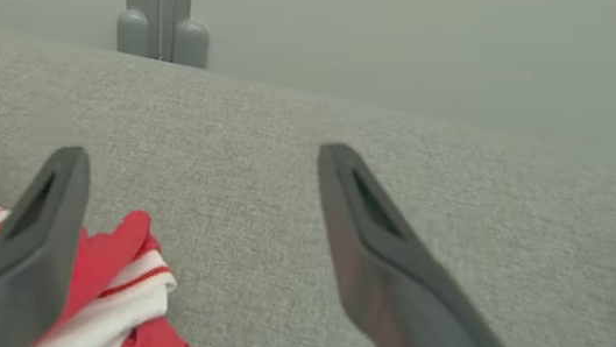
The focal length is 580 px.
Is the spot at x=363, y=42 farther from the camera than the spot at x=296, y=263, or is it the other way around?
the spot at x=363, y=42

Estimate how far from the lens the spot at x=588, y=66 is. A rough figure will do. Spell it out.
sixty-three centimetres

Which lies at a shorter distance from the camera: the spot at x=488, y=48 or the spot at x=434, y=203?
the spot at x=434, y=203

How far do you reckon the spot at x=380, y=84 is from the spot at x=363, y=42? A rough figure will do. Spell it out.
five centimetres

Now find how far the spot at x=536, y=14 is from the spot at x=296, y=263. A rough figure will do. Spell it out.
forty-seven centimetres

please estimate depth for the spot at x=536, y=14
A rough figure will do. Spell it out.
sixty centimetres

